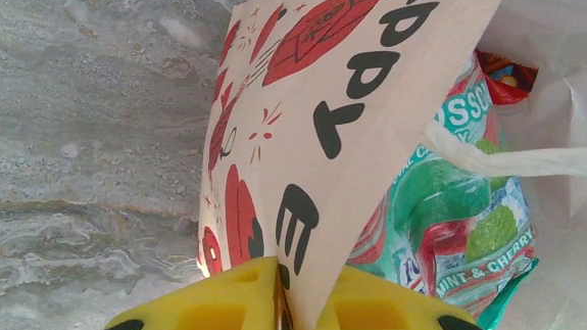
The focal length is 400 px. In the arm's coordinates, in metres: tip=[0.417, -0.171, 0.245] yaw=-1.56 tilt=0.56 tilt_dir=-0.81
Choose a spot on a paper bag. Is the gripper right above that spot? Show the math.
Paper bag: at (341, 62)
Going straight down, the gripper lands at: (161, 152)
Offset right in the image ≈ 0.014 m
Offset up in the image ≈ 0.049 m
Image right, in the arm's axes = (cos(yaw), sin(yaw)) = (cos(-1.56), sin(-1.56)) = (0.011, -1.000)
Image up, in the arm's axes = (-sin(yaw), cos(yaw)) = (1.000, 0.011)
Move = offset right × image right + offset up × image up = 0.014 × (0.011, -1.000) + 0.049 × (1.000, 0.011) = (0.049, -0.013) m
Goal = tip + move = (0.417, -0.171) + (0.049, -0.013) = (0.466, -0.184) m
Distance to move = √(0.049² + (-0.013)²) = 0.051 m
Lined up (within 0.02 m)? 0.051 ≥ 0.02, so no
